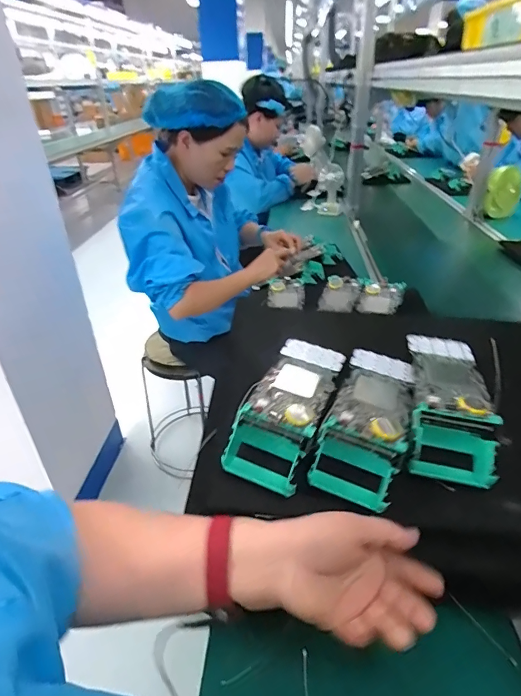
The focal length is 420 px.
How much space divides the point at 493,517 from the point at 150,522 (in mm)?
297

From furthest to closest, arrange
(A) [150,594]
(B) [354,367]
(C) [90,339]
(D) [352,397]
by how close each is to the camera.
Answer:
(C) [90,339], (B) [354,367], (D) [352,397], (A) [150,594]

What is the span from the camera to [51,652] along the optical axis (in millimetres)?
222

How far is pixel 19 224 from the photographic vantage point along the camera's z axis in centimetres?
109.4

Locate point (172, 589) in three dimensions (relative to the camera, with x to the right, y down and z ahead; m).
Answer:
(-0.067, 0.183, 0.316)

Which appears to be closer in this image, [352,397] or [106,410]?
[352,397]

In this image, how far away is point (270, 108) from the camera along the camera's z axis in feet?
5.593

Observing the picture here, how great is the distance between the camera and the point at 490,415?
36.6 cm

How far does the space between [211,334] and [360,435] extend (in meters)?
0.881

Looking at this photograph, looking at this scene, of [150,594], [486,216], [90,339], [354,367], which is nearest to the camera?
[150,594]

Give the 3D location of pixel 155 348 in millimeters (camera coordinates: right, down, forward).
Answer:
(-344, 1, 1361)

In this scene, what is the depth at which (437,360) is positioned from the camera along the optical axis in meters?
0.445

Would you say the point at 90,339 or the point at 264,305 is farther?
the point at 90,339

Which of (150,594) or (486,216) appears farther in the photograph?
(486,216)

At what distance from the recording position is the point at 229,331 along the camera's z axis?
119.1 centimetres

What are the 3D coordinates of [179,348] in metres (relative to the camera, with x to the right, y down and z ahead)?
(-0.248, 0.001, 1.271)

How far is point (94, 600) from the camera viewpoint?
33.0 centimetres

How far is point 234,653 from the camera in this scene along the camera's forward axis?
395 mm

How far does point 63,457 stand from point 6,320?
0.513 metres

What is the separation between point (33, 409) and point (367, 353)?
1.277 meters

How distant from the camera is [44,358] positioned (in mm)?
1335

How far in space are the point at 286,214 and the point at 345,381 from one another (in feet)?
4.708

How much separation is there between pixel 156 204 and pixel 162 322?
1.162ft
